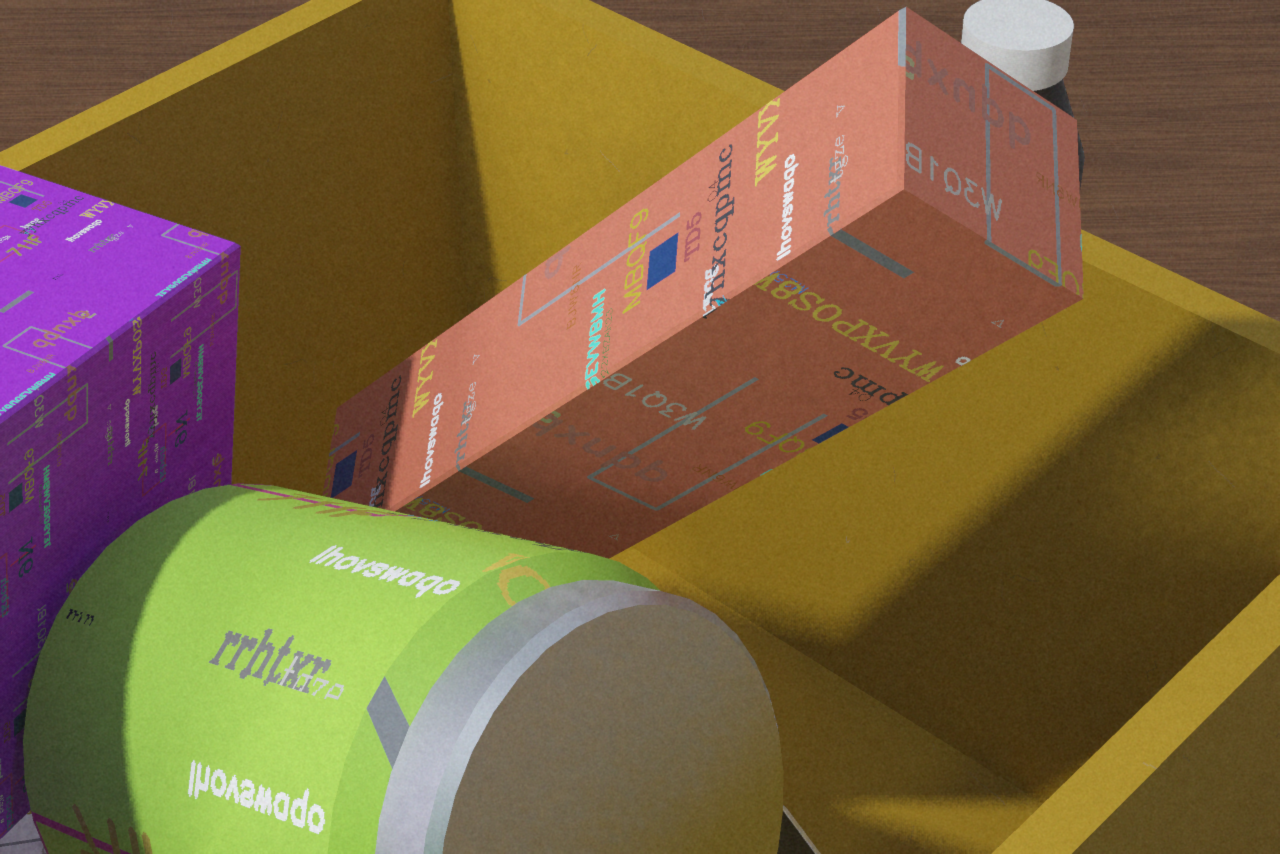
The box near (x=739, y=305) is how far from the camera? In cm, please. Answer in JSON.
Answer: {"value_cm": 40.7}
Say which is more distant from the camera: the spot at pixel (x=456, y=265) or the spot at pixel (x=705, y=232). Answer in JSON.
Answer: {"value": "spot at pixel (x=456, y=265)"}
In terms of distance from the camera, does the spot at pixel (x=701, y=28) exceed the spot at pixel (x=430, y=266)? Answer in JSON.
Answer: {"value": true}
